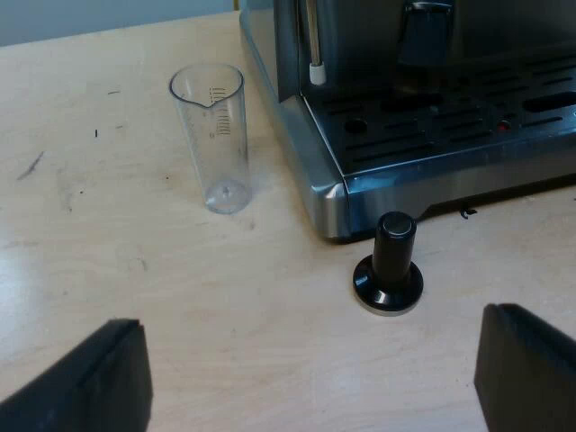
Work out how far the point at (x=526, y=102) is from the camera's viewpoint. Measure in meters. The camera is 0.452 meters from the point at (x=526, y=102).
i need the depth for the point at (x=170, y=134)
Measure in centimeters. That's 52.2 centimeters.
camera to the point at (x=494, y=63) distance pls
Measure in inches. Estimated at 19.3 inches.
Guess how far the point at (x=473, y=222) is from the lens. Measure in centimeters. Close to 43.5 centimeters.
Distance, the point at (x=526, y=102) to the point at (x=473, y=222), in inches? The distance is about 4.4 inches.
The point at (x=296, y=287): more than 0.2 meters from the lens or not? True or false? true
